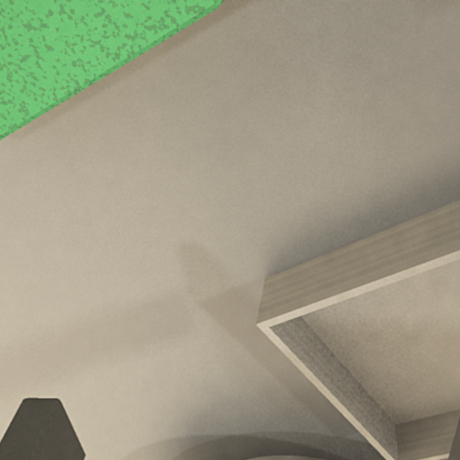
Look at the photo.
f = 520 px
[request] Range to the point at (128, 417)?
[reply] Somewhere near 24.7 cm.
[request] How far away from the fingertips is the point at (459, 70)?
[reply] That's about 9.5 cm.
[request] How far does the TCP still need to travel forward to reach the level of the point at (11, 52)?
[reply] 3.9 cm more.
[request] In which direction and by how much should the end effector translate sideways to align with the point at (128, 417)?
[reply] My estimate is 7.6 cm to the left.
